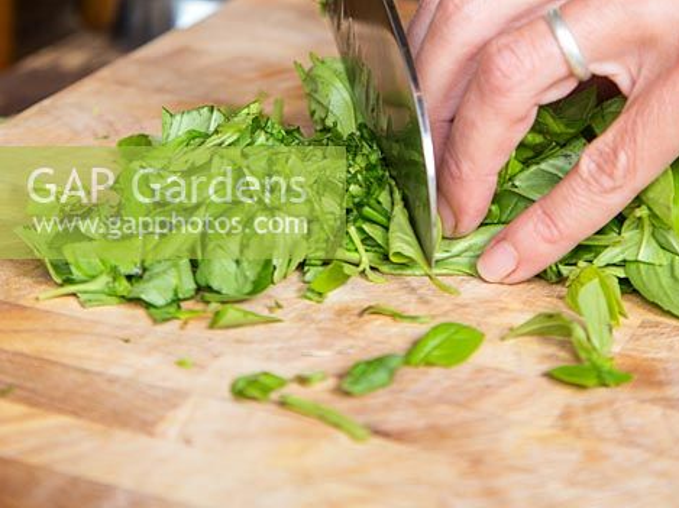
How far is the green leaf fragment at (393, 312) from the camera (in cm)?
87.9
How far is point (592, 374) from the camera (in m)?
0.842
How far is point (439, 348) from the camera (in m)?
0.855
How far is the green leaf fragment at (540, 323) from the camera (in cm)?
86.8
